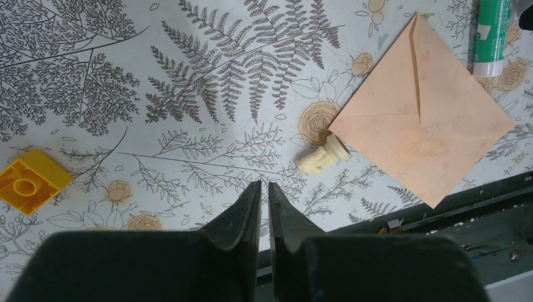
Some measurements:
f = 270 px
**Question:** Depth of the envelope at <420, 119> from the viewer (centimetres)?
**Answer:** About 24 centimetres from the camera.

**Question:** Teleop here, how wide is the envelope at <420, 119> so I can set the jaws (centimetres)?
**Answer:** Somewhere near 11 centimetres.

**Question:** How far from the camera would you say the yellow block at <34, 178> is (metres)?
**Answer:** 0.18 metres.

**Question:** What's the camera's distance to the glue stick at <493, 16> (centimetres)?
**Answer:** I'd estimate 21 centimetres.

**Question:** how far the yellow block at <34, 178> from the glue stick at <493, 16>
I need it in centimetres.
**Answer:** My estimate is 35 centimetres.

